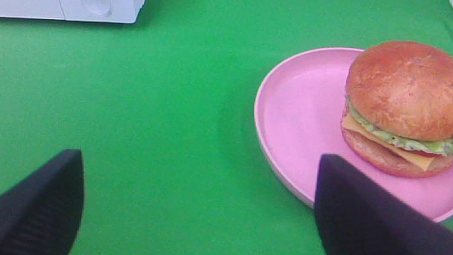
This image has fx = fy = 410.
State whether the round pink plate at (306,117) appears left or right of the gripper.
right
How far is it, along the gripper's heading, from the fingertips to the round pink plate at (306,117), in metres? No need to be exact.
~0.29 metres
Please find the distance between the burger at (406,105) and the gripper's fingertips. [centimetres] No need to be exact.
~28 centimetres
